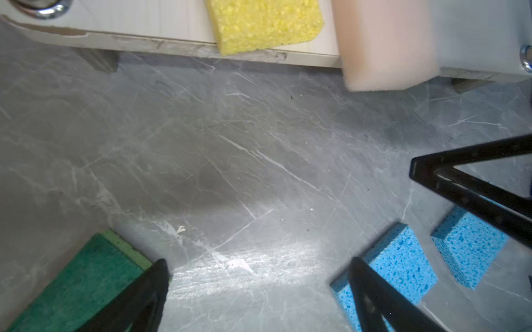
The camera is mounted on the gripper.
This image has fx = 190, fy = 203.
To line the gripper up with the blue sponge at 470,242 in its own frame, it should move 27.2 cm right and 10.6 cm down.
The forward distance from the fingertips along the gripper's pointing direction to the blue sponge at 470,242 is 10.8 cm.
